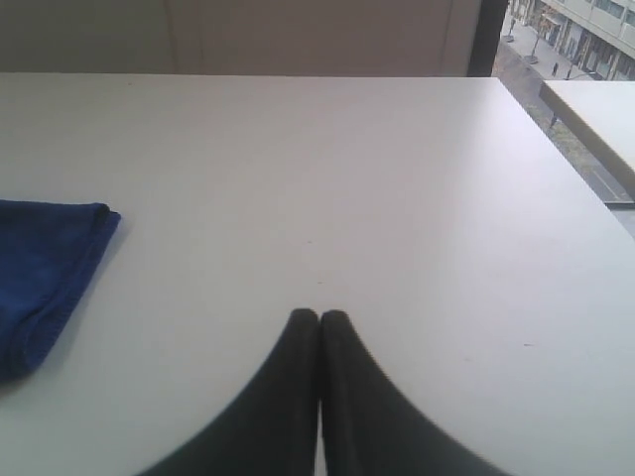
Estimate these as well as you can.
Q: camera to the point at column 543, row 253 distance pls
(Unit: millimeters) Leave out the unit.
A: 387
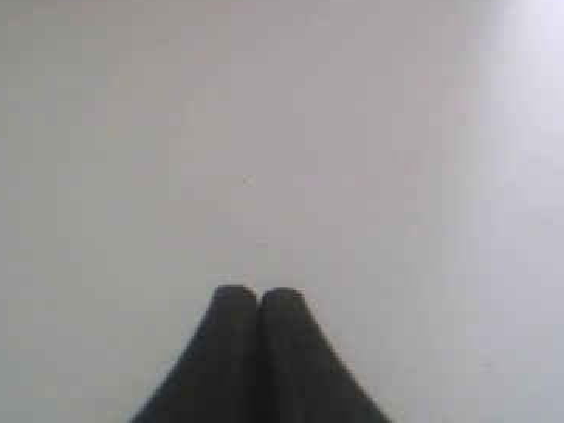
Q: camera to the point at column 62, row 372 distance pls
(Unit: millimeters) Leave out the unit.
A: 303
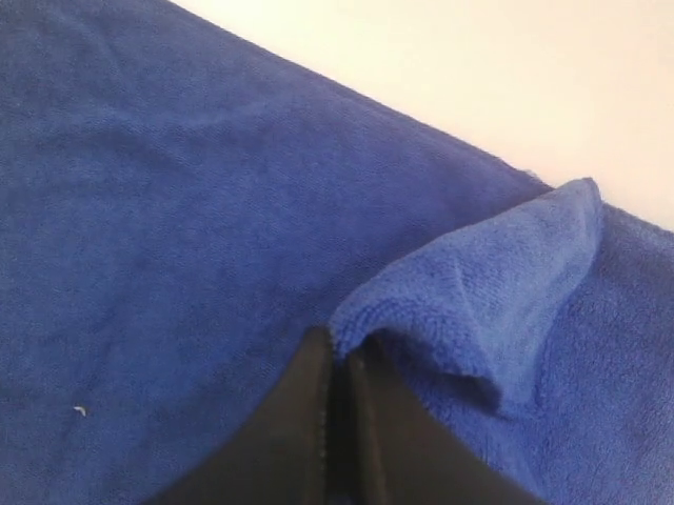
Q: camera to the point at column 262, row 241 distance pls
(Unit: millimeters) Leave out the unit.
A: 232
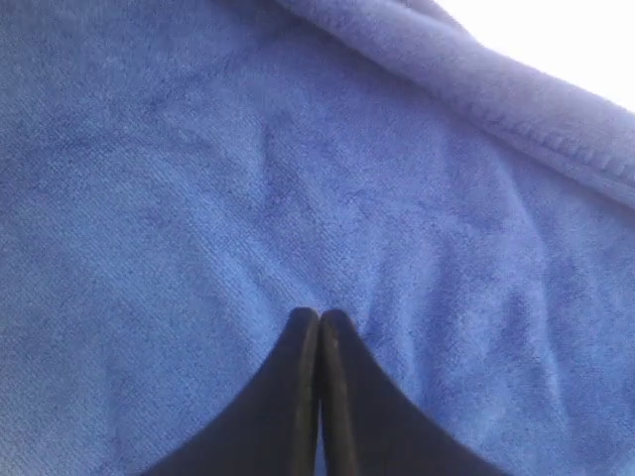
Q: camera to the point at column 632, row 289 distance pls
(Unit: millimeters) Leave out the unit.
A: 159
